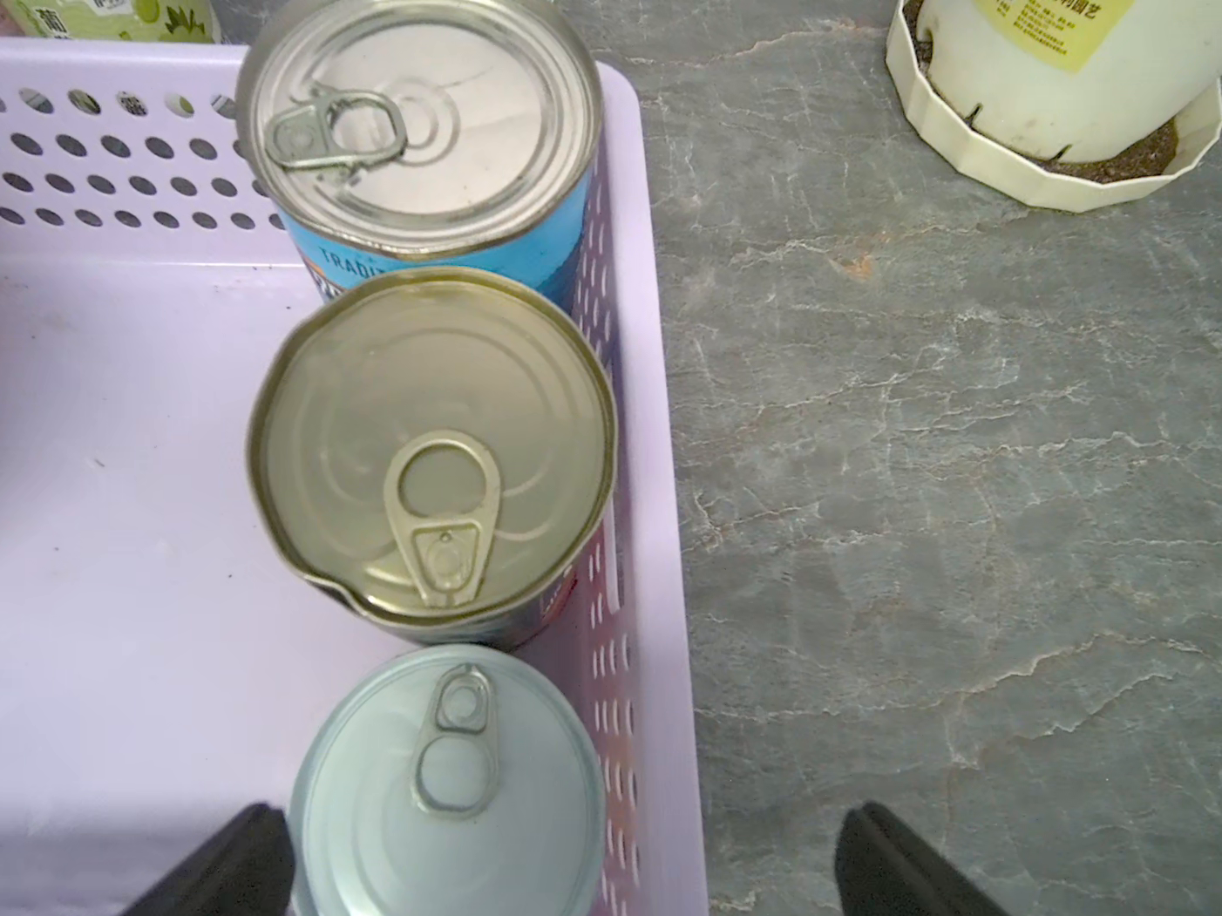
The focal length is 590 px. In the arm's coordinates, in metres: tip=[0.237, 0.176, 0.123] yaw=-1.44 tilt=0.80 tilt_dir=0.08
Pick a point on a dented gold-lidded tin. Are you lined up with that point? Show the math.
Dented gold-lidded tin: at (434, 451)
Where the gripper would land if it went straight down: (550, 807)
Offset right in the image ≈ -0.027 m
Offset up in the image ≈ 0.065 m
Image right, in the arm's axes = (cos(yaw), sin(yaw)) = (cos(-1.44), sin(-1.44)) = (0.130, -0.991)
Image up, in the arm's axes = (-sin(yaw), cos(yaw)) = (0.991, 0.130)
Move = offset right × image right + offset up × image up = -0.027 × (0.130, -0.991) + 0.065 × (0.991, 0.130) = (0.061, 0.035) m
New position = tip + move = (0.237, 0.176) + (0.061, 0.035) = (0.298, 0.211) m
Distance to move = √(0.061² + 0.035²) = 0.070 m
Lined up (within 0.02 m)? 0.070 ≥ 0.02, so no
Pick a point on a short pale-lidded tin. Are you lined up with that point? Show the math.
Short pale-lidded tin: at (452, 833)
Where the gripper would land if it went straight down: (550, 807)
Offset right in the image ≈ -0.023 m
Offset up in the image ≈ -0.006 m
Image right, in the arm's axes = (cos(yaw), sin(yaw)) = (cos(-1.44), sin(-1.44)) = (0.130, -0.991)
Image up, in the arm's axes = (-sin(yaw), cos(yaw)) = (0.991, 0.130)
Move = offset right × image right + offset up × image up = -0.023 × (0.130, -0.991) + (-0.006) × (0.991, 0.130) = (-0.009, 0.022) m
New position = tip + move = (0.237, 0.176) + (-0.009, 0.022) = (0.228, 0.198) m
Distance to move = √((-0.009)² + 0.022²) = 0.024 m
Lined up (within 0.02 m)? 0.024 ≥ 0.02, so no
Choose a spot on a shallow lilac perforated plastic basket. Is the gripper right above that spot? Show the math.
Shallow lilac perforated plastic basket: at (125, 725)
Where the gripper would land if it went straight down: (550, 807)
Offset right in the image ≈ -0.140 m
Offset up in the image ≈ 0.015 m
Image right, in the arm's axes = (cos(yaw), sin(yaw)) = (cos(-1.44), sin(-1.44)) = (0.130, -0.991)
Image up, in the arm's axes = (-sin(yaw), cos(yaw)) = (0.991, 0.130)
Move = offset right × image right + offset up × image up = -0.140 × (0.130, -0.991) + 0.015 × (0.991, 0.130) = (-0.003, 0.141) m
New position = tip + move = (0.237, 0.176) + (-0.003, 0.141) = (0.234, 0.317) m
Distance to move = √((-0.003)² + 0.141²) = 0.141 m
Lined up (within 0.02 m)? 0.141 ≥ 0.02, so no
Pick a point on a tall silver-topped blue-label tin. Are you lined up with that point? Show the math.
Tall silver-topped blue-label tin: at (424, 127)
Where the gripper would land if it went straight down: (550, 807)
Offset right in the image ≈ -0.035 m
Offset up in the image ≈ 0.142 m
Image right, in the arm's axes = (cos(yaw), sin(yaw)) = (cos(-1.44), sin(-1.44)) = (0.130, -0.991)
Image up, in the arm's axes = (-sin(yaw), cos(yaw)) = (0.991, 0.130)
Move = offset right × image right + offset up × image up = -0.035 × (0.130, -0.991) + 0.142 × (0.991, 0.130) = (0.136, 0.053) m
New position = tip + move = (0.237, 0.176) + (0.136, 0.053) = (0.373, 0.229) m
Distance to move = √(0.136² + 0.053²) = 0.146 m
Lined up (within 0.02 m)? 0.146 ≥ 0.02, so no
